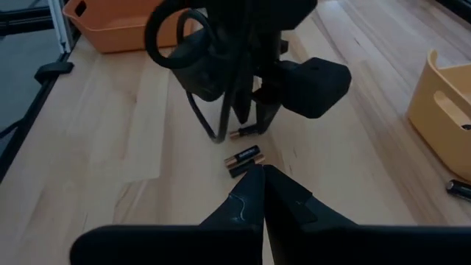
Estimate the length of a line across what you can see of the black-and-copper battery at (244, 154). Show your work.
Real size ≈ 4.3 cm
Endpoints: (225, 164), (259, 148)
Apparent size = √((259 − 225)² + (164 − 148)²) = 38 px
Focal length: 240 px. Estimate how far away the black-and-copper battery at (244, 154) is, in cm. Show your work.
Depth = focal length × real size / apparent size = 240 × 4.3 / 38 = 27.2 cm
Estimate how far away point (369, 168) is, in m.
0.26
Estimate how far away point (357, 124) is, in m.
0.30
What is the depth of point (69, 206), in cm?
26.1
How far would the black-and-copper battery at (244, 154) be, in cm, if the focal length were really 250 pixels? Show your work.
Depth = focal length × real size / apparent size = 250 × 4.3 / 38 = 28.3 cm
